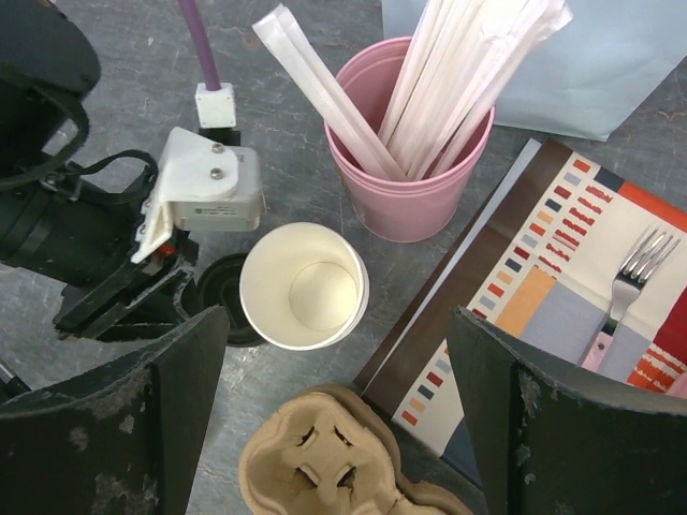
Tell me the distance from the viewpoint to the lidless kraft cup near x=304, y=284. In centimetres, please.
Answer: about 37.6 cm
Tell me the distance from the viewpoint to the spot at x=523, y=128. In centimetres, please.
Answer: about 40.4 cm
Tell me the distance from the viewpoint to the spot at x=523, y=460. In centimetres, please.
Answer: about 8.8 cm
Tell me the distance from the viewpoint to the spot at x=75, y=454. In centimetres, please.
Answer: about 6.5 cm
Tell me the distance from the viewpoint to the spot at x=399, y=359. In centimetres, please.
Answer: about 38.4 cm
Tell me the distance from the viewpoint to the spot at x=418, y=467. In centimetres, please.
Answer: about 36.5 cm
